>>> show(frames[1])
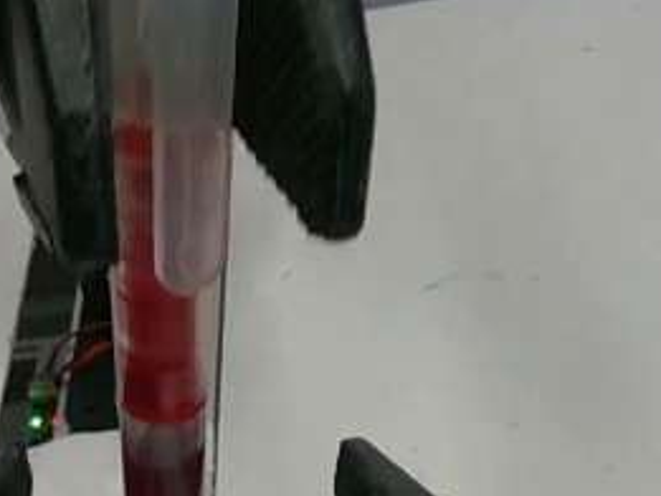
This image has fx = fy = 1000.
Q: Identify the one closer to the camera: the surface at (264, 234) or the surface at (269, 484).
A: the surface at (269, 484)
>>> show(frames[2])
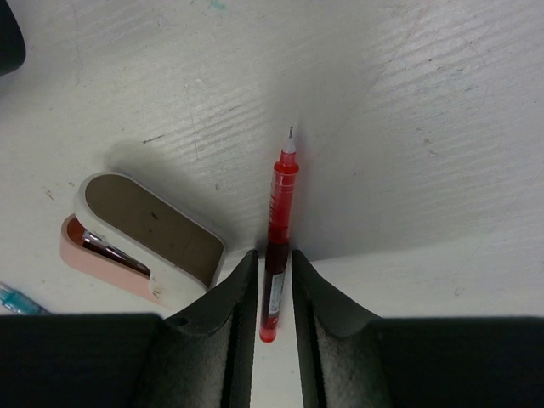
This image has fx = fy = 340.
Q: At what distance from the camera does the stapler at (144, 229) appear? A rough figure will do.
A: 125mm
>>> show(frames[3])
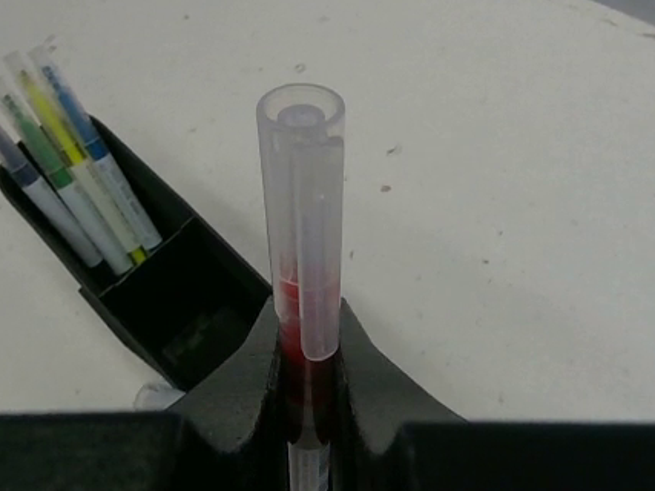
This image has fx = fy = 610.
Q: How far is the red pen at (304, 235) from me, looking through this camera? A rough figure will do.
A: 77mm
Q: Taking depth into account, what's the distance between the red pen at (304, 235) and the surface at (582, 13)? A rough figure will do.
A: 414mm
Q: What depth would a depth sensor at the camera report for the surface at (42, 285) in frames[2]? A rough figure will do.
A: 191mm
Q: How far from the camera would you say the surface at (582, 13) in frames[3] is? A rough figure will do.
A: 414mm
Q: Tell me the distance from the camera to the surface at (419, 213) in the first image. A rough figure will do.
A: 597mm
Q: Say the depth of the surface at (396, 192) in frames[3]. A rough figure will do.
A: 356mm
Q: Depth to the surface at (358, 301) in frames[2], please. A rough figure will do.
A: 164mm
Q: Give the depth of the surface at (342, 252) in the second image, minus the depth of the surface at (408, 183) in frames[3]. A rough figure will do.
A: -213mm
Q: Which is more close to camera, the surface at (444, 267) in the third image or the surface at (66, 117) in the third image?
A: the surface at (66, 117) in the third image
